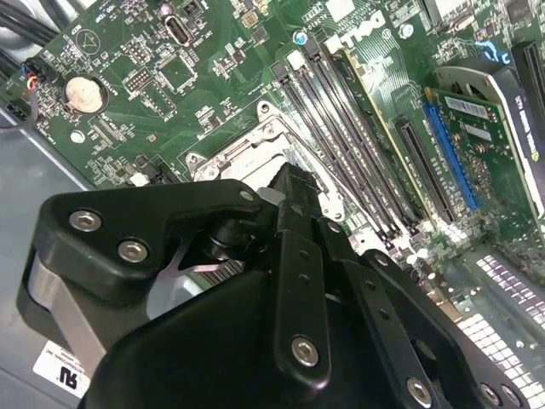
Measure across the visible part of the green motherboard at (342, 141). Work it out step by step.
True span ≈ 25.5 cm
Edges: (47, 141), (513, 141)
Span in pixels = 513 - 47 = 466 px
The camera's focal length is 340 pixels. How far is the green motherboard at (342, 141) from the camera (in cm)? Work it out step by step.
Depth = focal length × true span / span in pixels = 340 × 25.5 / 466 = 18.6 cm
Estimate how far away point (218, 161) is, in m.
0.216
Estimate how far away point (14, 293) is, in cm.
13.8
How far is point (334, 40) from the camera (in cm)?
17.7
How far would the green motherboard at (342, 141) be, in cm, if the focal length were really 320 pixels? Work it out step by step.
Depth = focal length × true span / span in pixels = 320 × 25.5 / 466 = 17.5 cm
